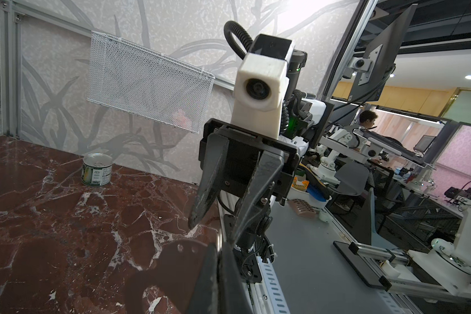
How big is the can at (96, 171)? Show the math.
Actual span: about 9.2 cm
Opposite edges: (95, 186), (98, 153)
Apparent span = sqrt((98 - 95)^2 + (186 - 153)^2) = 33 px
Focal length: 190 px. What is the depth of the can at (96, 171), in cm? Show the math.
Distance from the camera = focal length * actual span / apparent span = 190 * 9.2 / 33 = 53.0 cm
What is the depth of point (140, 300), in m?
0.333
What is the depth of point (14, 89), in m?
0.602
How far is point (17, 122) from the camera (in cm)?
63.8
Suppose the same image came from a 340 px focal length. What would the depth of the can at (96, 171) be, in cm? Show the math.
Distance from the camera = focal length * actual span / apparent span = 340 * 9.2 / 33 = 94.8 cm
